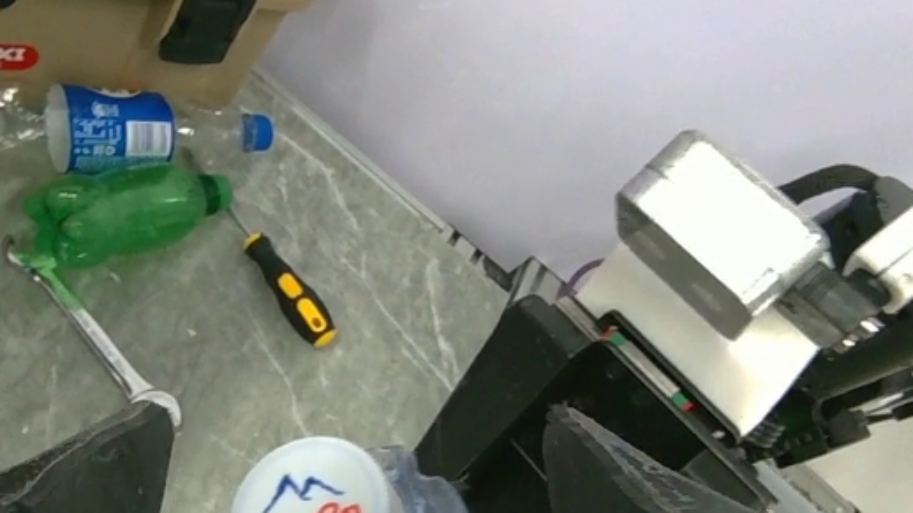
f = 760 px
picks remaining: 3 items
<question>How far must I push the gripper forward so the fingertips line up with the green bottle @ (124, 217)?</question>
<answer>29.4 cm</answer>
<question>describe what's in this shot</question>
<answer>A wrist camera view of a grey marbled surface with plastic bottles, a screwdriver and a wrench on it, next to a pale wall and some robot hardware.</answer>
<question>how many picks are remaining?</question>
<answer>3 items</answer>
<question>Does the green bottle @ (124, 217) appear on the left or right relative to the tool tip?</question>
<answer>Left</answer>
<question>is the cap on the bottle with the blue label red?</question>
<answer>No, that cap is blue.</answer>
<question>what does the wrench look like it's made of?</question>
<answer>It looks like shiny metal, probably steel.</answer>
